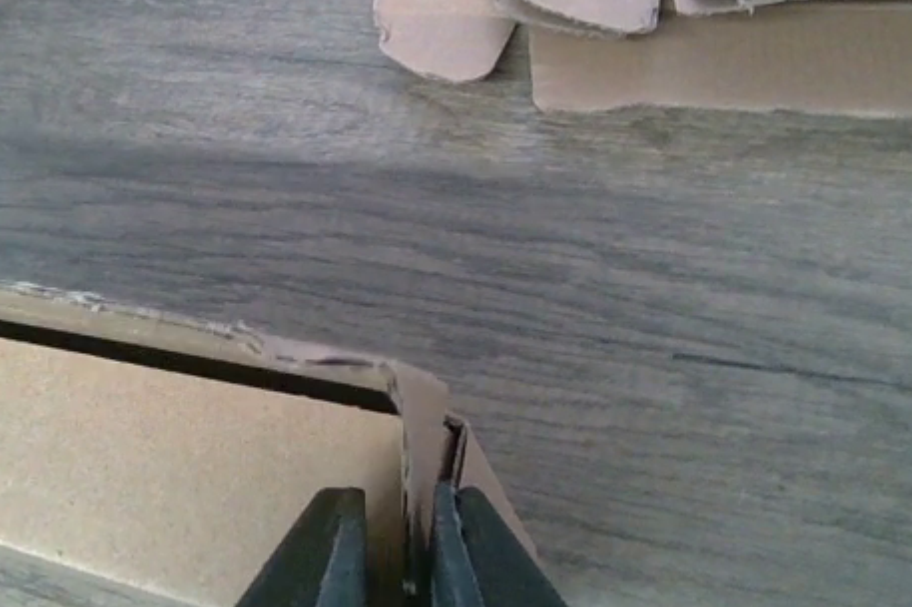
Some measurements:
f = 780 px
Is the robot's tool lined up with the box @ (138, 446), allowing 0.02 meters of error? nope
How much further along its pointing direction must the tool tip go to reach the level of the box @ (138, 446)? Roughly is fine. roughly 2 centimeters
